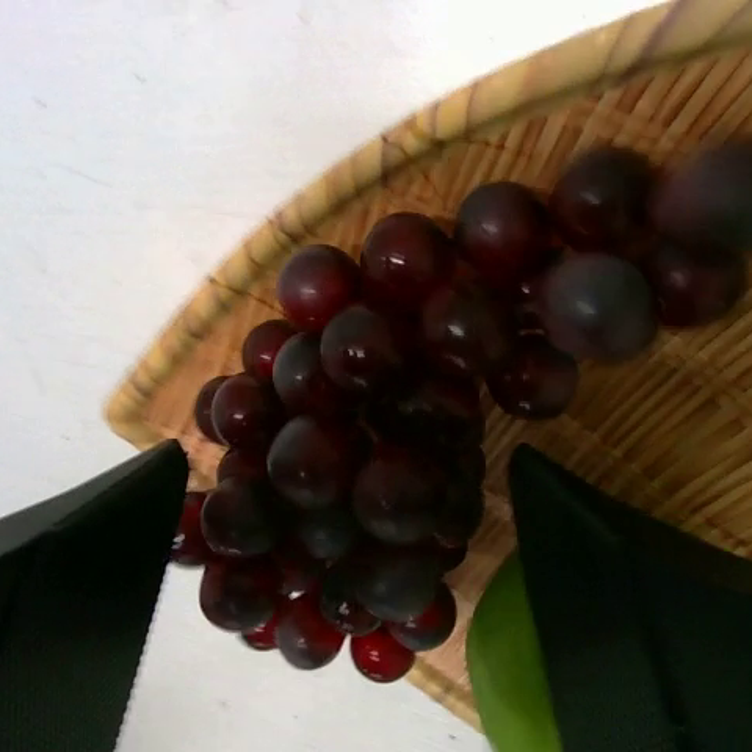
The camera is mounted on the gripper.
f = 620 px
tool tip to the wicker basket near x=751, y=392 ... 9.3 centimetres.
measured fingertip distance to the grapes near x=373, y=423 ... 1.7 centimetres.
